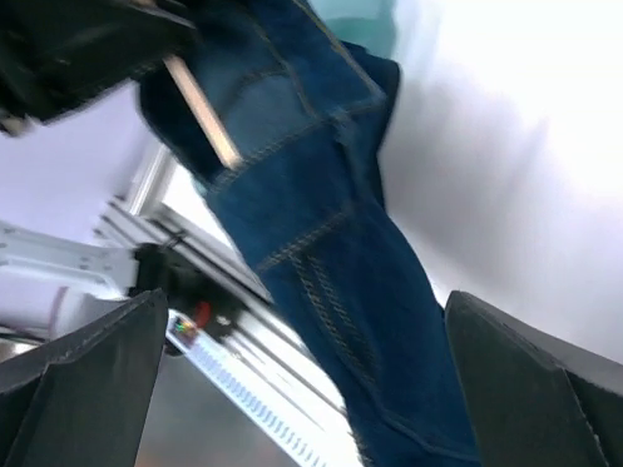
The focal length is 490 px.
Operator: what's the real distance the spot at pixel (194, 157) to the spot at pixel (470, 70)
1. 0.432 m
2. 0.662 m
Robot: 1. 0.432 m
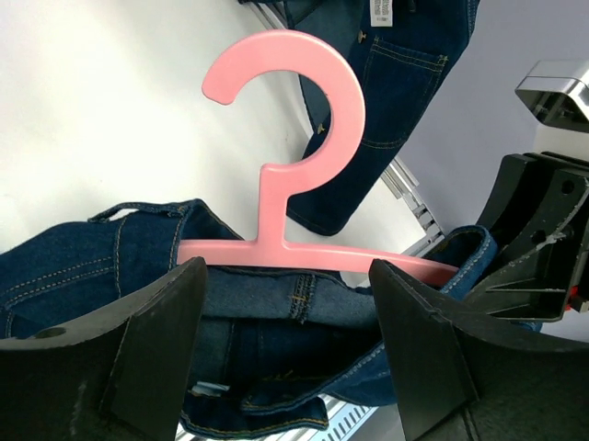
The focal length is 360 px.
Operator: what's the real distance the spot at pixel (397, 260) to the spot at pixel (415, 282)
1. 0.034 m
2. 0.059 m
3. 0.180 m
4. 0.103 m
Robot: 4. 0.103 m
